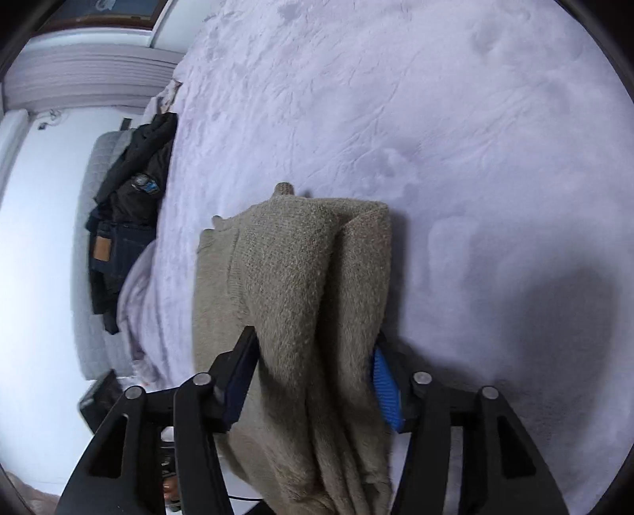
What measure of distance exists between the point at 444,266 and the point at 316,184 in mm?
97

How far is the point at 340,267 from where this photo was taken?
9.6 centimetres

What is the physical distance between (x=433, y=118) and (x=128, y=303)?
3.294 ft

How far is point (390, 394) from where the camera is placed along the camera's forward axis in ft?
0.24

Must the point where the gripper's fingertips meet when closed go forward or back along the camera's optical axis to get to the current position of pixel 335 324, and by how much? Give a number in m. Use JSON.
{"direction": "back", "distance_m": 0.033}

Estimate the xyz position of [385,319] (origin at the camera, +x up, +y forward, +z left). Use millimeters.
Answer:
(-23, 112, -36)

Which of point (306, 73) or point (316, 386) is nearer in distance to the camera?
point (316, 386)

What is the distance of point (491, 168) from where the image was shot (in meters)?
0.07

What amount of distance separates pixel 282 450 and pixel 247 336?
0.06 meters

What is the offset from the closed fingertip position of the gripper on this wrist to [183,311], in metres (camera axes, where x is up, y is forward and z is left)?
(-0.050, 0.340, 0.274)

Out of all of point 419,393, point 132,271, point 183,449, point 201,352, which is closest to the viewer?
point 183,449

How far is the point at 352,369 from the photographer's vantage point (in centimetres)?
9.2

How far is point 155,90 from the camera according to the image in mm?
1253

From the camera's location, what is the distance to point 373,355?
0.09 meters

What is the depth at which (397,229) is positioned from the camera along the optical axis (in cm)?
10.7

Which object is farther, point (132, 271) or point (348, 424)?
point (132, 271)

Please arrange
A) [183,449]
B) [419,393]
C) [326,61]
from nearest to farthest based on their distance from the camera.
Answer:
[183,449] < [419,393] < [326,61]

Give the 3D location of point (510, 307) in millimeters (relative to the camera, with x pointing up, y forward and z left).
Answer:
(-13, 68, -74)

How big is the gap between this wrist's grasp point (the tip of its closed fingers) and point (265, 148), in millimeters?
170

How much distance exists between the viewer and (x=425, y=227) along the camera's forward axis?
97 millimetres

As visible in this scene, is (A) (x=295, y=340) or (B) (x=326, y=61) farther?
(B) (x=326, y=61)

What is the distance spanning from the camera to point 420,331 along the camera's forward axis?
98 mm

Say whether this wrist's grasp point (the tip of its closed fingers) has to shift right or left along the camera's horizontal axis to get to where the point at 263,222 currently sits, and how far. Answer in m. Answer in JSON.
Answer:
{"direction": "left", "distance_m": 0.024}

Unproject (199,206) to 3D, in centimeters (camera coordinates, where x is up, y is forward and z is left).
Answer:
(10.2, 35.0, 17.6)

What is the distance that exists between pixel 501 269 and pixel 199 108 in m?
0.56

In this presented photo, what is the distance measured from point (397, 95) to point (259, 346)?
5.79 inches

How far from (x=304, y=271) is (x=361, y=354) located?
0.04m
